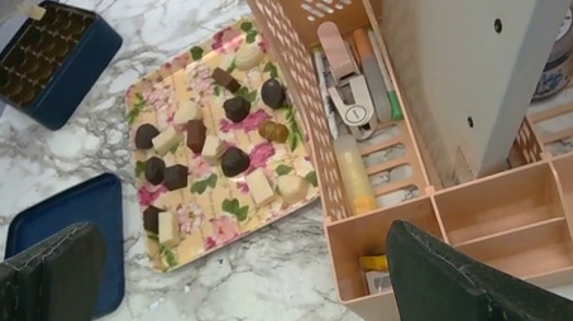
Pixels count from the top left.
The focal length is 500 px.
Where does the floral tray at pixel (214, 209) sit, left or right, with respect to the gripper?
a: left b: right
a
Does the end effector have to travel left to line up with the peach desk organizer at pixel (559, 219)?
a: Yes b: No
b
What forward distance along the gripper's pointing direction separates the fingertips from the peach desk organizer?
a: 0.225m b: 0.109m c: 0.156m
b
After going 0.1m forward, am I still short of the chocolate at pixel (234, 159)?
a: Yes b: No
a
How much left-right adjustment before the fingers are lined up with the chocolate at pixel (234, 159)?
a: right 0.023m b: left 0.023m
b
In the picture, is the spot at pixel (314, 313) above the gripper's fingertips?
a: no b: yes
a
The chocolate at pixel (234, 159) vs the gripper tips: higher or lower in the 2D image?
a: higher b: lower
a
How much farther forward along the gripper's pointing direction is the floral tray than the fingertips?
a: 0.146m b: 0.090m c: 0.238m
c
